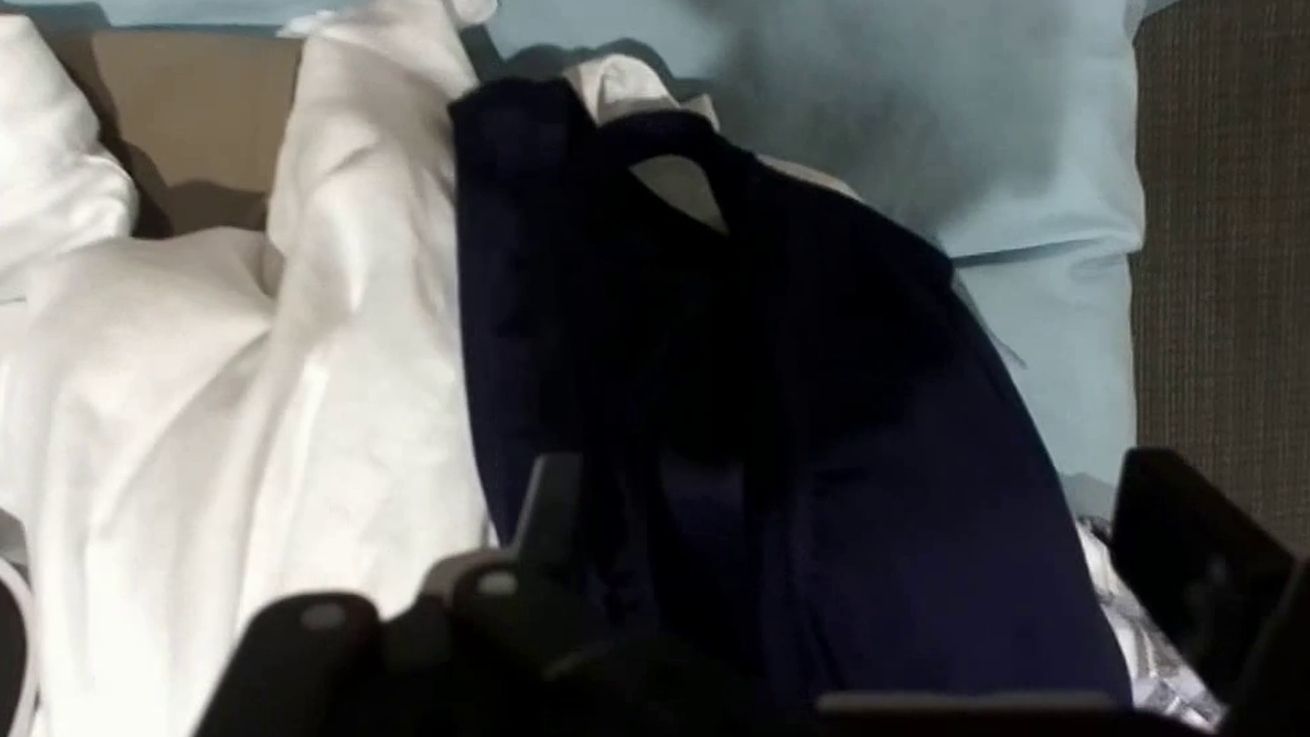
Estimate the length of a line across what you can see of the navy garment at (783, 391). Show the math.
Actual size ~ 15.9 cm
Edges: (468, 396), (1014, 389)
Size in pixels = sqrt((1014 - 468)**2 + (396 - 389)**2) = 546 px
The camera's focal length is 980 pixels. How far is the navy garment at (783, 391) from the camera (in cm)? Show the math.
Depth = focal length * actual size / size in pixels = 980 * 15.9 / 546 = 28.5 cm
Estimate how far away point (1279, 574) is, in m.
0.123
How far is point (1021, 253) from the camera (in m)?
0.370
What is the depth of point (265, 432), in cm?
24.6
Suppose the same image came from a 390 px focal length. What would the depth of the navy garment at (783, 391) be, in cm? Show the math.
Depth = focal length * actual size / size in pixels = 390 * 15.9 / 546 = 11.4 cm
